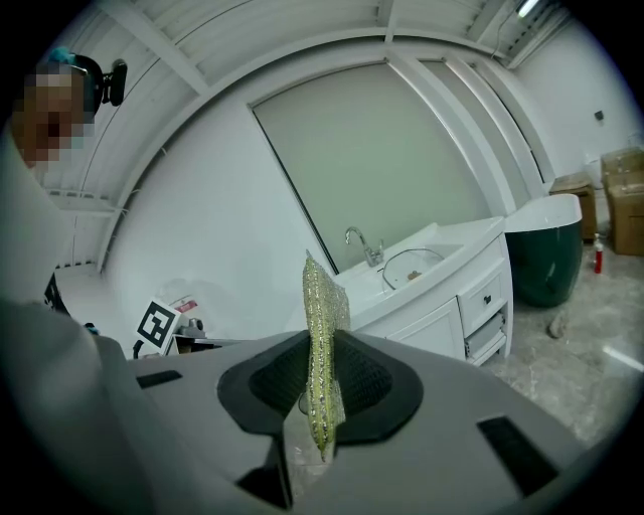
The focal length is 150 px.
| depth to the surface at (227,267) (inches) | 39.4 |
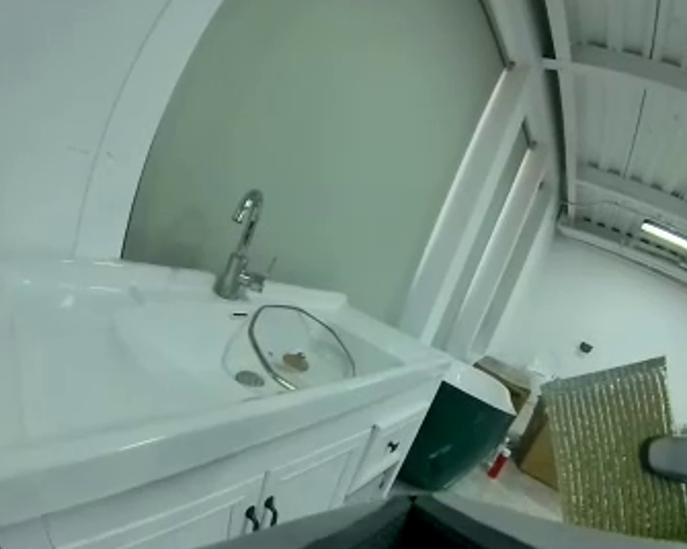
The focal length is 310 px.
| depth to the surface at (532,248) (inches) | 131.8 |
